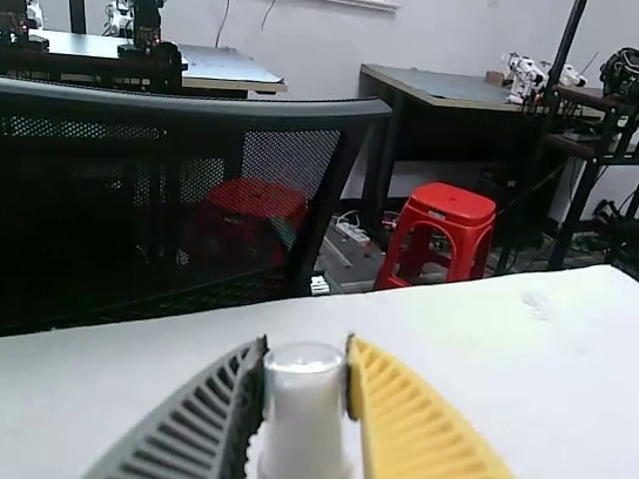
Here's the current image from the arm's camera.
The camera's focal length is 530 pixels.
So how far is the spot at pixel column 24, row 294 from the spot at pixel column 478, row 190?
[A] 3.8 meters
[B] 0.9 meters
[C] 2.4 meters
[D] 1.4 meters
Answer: C
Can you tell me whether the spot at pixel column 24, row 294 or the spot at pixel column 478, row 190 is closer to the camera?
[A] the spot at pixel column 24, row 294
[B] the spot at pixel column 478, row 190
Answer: A
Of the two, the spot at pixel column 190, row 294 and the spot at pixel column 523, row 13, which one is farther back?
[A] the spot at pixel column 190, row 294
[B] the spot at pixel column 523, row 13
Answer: B
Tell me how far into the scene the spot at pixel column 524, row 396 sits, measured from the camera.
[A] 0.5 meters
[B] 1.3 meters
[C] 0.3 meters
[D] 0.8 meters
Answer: A
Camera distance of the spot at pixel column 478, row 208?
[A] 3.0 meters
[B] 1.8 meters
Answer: B
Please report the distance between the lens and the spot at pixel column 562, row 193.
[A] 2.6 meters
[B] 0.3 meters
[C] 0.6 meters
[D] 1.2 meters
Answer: A
